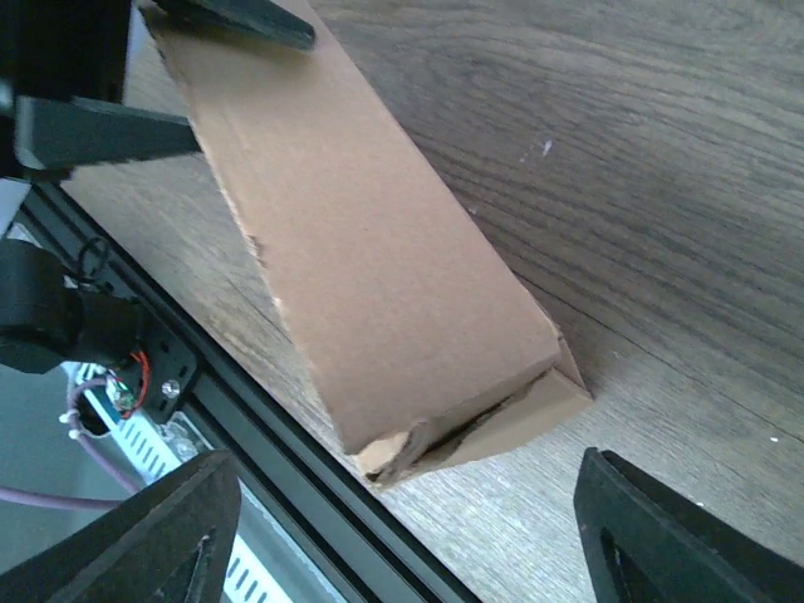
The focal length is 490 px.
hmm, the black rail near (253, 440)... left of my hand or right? left
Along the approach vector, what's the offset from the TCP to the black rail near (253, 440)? 22.8cm
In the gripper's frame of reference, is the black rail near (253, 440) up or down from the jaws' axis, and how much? down: 18.9cm
